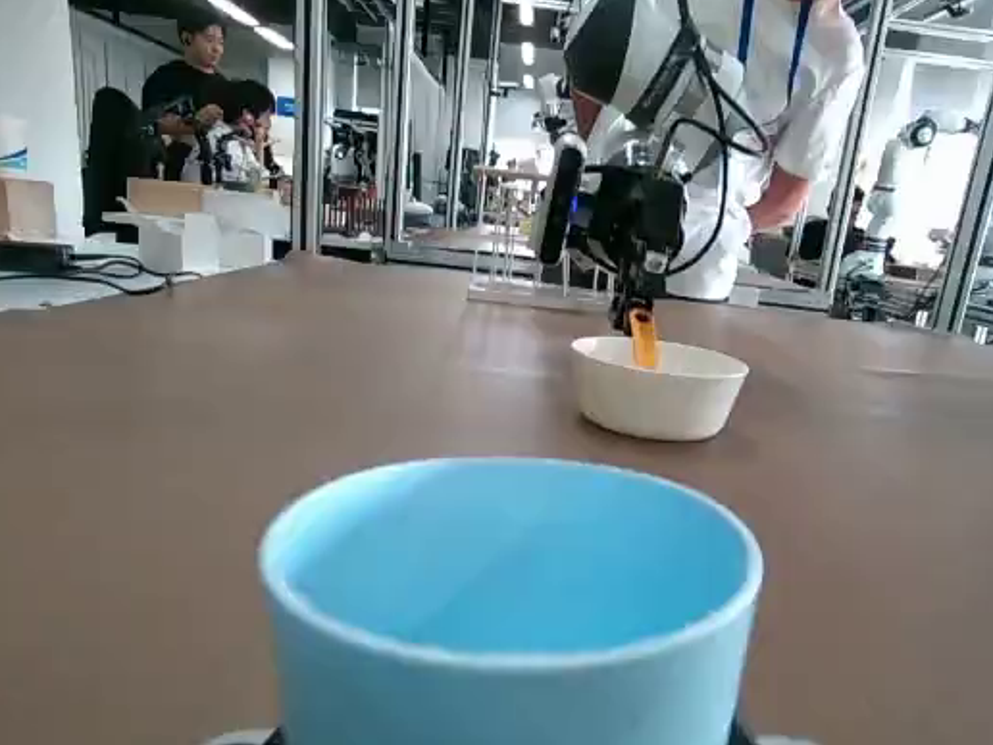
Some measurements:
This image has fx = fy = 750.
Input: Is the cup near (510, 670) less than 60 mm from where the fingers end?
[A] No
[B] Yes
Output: [A] No
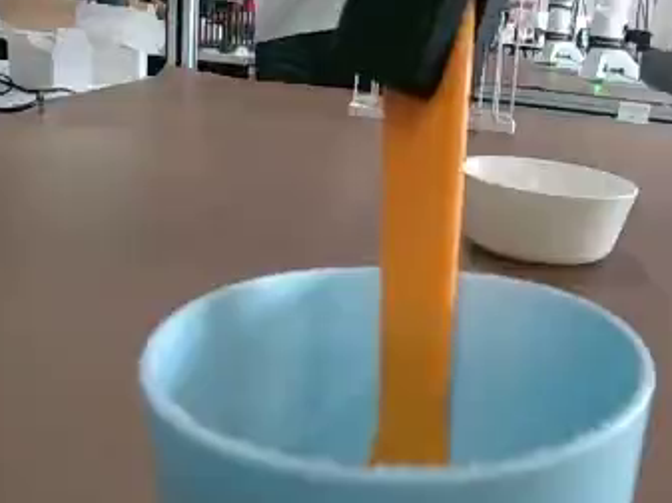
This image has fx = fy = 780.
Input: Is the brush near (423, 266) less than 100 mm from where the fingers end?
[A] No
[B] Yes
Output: [B] Yes
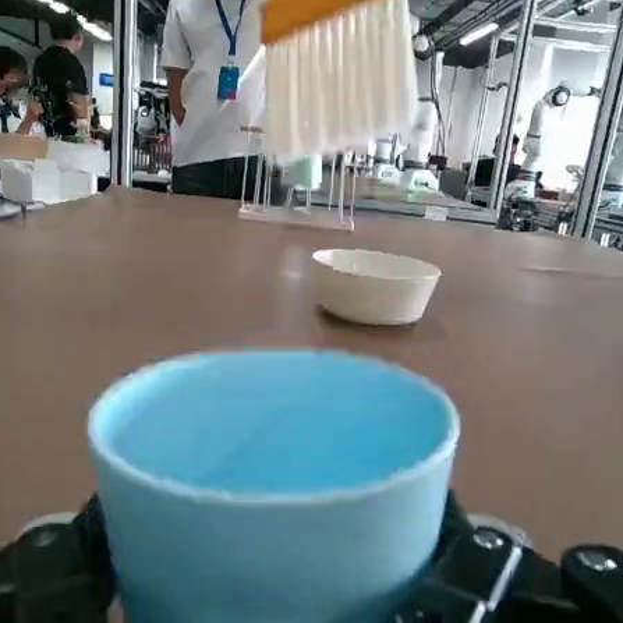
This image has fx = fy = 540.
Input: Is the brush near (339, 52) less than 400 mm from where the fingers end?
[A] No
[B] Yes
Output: [B] Yes
